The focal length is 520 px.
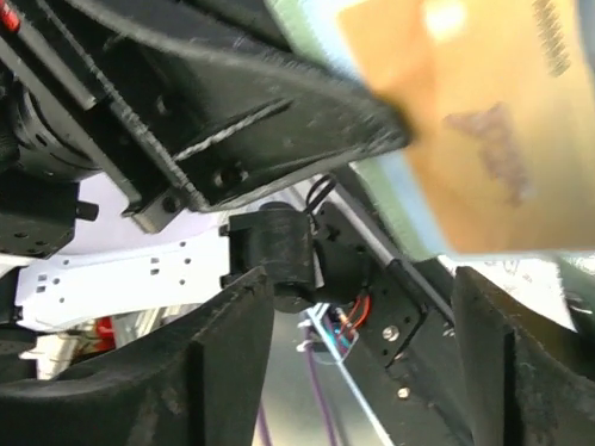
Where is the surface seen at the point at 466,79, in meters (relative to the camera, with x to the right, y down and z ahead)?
(0.040, -0.034, 0.119)

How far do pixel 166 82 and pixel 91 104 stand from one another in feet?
0.08

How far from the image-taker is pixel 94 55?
0.16 meters

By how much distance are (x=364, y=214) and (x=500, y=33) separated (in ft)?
1.45

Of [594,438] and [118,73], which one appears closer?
[594,438]

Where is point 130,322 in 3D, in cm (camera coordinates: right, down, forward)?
(-31.9, 19.3, 105.1)

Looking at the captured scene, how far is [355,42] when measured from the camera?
0.12 meters

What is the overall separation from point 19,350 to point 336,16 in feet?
1.60

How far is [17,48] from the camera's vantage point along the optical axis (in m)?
0.16

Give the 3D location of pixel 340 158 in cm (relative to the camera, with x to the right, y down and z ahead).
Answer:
(1.3, -1.9, 14.9)

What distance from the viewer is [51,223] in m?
0.28

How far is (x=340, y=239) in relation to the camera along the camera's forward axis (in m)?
0.56

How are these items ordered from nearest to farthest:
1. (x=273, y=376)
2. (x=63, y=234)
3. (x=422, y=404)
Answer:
1. (x=63, y=234)
2. (x=422, y=404)
3. (x=273, y=376)

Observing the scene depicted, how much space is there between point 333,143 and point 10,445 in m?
0.11

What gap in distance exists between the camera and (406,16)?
11.4 centimetres

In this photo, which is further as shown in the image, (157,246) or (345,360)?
(345,360)

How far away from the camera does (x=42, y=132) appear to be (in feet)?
0.72

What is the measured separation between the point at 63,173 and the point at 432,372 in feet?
1.08

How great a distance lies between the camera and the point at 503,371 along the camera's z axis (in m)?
0.09

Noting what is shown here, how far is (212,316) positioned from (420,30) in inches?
3.07

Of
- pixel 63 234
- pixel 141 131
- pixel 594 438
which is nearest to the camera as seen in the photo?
pixel 594 438

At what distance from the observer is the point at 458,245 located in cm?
15.7

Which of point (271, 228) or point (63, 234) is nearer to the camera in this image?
point (63, 234)
